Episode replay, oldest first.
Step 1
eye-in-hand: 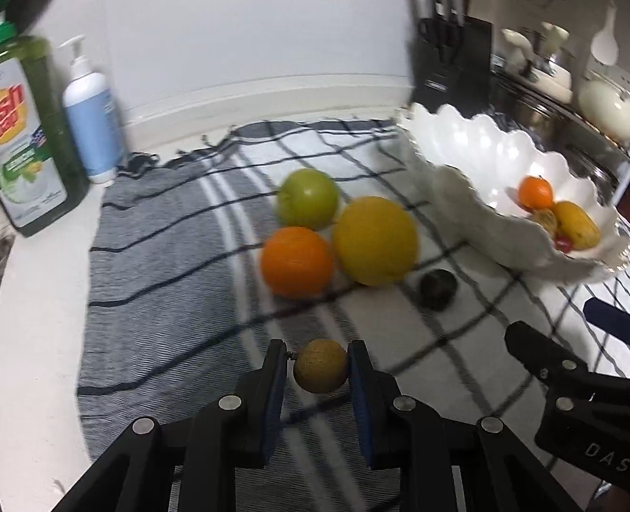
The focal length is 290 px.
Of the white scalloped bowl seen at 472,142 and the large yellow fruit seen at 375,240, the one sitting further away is the white scalloped bowl.
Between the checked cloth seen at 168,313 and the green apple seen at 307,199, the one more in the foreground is the checked cloth.
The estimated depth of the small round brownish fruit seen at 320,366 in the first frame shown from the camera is 10.5 centimeters.
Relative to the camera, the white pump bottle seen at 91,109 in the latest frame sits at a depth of 21.6 centimeters.
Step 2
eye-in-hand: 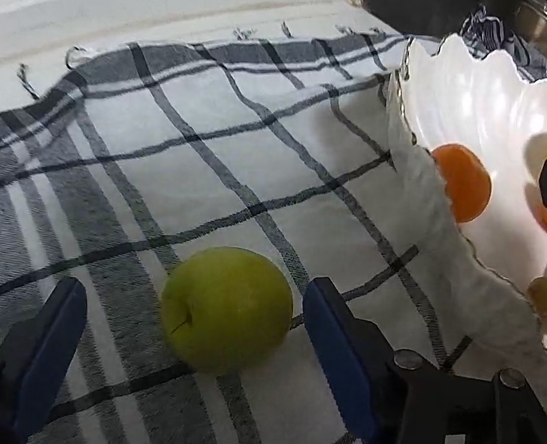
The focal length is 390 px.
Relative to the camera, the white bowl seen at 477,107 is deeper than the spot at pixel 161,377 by 12.9 centimeters.
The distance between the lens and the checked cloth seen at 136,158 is 20.3 centimeters.
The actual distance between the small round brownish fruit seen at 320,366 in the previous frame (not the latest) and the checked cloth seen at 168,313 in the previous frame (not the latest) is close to 11.5 centimeters.
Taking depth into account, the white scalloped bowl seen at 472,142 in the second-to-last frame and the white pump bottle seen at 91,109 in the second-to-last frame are 45.8 centimeters apart.
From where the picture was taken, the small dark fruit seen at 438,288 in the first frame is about 17.5 centimeters away.
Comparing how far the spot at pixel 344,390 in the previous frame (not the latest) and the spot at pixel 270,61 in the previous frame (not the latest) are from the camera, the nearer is the spot at pixel 344,390 in the previous frame (not the latest).
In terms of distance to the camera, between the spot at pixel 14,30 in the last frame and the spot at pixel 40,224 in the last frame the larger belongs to the spot at pixel 14,30 in the last frame.
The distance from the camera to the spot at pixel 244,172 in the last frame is 21.6 centimeters.
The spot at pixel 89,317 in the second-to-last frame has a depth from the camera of 15.1 centimeters.
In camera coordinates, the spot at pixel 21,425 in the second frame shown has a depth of 5.7 centimeters.
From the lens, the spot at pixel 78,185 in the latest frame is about 18.4 centimeters away.
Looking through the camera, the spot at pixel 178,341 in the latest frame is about 12.9 centimeters away.
